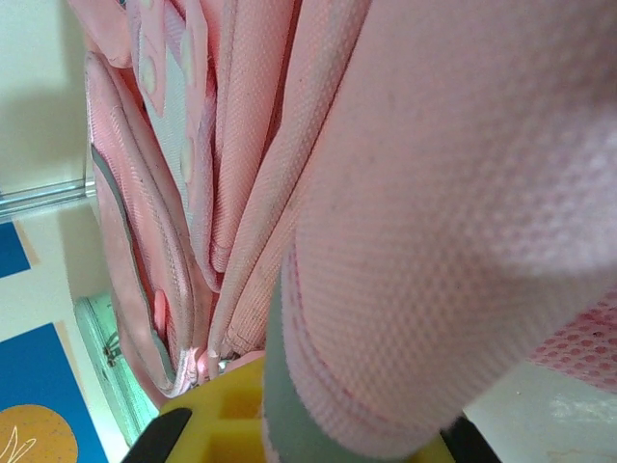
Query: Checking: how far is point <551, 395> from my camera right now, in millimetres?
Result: About 125 mm
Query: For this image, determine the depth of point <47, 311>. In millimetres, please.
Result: About 686 mm
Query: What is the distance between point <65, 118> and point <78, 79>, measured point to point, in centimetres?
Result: About 8.9 cm
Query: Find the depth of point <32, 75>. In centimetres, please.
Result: About 47.5 cm
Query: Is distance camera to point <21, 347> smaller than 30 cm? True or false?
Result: False
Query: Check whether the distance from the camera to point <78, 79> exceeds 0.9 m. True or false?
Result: False
